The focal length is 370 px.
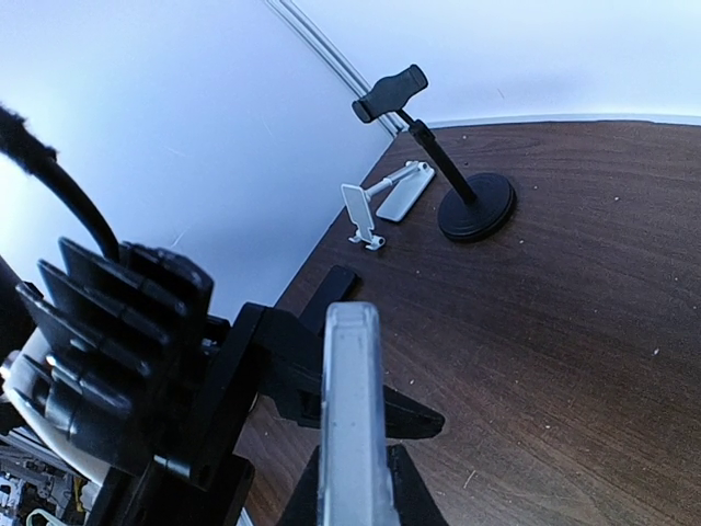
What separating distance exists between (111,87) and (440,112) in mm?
611

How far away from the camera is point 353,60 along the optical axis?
27.06 inches

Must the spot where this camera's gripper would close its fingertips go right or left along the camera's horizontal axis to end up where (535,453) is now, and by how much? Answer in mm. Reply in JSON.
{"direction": "right", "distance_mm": 149}

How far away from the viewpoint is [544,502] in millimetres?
227

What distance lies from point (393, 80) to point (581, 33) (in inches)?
10.40

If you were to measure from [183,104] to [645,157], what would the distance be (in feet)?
2.31

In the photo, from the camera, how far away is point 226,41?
22.89 inches

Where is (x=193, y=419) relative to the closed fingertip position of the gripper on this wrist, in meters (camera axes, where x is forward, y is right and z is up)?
(0.010, -0.053, 0.005)

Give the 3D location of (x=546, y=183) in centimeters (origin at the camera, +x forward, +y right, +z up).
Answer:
(41.8, 23.8, 9.7)

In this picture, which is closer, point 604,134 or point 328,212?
point 604,134

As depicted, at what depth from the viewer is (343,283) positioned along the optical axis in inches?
22.02

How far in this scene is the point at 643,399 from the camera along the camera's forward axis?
0.22 metres

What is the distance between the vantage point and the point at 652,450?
193 millimetres

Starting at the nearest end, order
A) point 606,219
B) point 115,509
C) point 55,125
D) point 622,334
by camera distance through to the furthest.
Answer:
point 115,509, point 622,334, point 606,219, point 55,125

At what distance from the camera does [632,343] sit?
0.826ft

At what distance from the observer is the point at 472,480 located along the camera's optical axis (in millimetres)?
280

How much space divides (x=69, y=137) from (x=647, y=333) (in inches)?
31.88

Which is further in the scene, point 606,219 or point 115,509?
point 606,219

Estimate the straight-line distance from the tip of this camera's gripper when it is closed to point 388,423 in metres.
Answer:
0.03

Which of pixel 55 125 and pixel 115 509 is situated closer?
pixel 115 509

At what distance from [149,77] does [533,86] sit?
631 millimetres

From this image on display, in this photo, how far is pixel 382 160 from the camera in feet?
2.41

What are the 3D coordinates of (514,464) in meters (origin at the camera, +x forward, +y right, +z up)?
(0.265, 0.135, -0.173)

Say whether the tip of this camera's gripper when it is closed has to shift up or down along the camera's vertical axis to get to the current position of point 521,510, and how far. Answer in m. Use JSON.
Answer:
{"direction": "down", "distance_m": 0.148}

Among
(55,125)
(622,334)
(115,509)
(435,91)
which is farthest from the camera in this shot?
(435,91)

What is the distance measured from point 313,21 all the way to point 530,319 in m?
0.66

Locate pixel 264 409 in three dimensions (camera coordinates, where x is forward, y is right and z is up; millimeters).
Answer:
(529, -140, -227)
